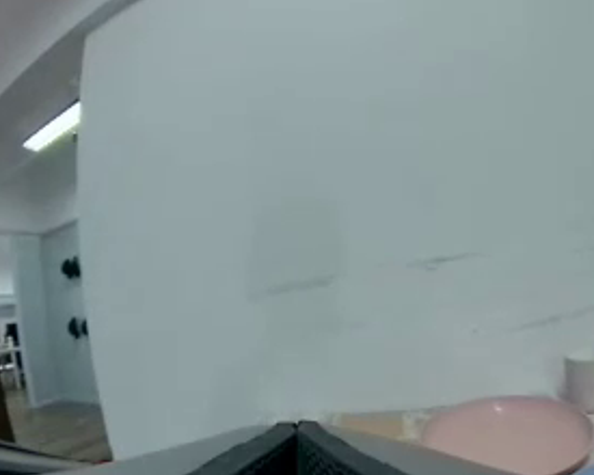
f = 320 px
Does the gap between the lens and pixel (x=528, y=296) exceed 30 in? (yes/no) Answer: No.
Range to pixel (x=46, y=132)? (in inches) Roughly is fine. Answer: 110 in, roughly.
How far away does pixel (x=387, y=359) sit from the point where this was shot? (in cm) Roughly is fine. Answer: Depth: 61 cm.
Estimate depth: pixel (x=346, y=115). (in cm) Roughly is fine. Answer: Around 70 cm.
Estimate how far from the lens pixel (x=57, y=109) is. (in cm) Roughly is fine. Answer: It's roughly 254 cm from the lens.
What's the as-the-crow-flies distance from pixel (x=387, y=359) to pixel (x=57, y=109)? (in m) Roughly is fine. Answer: Roughly 3.40 m in a straight line.
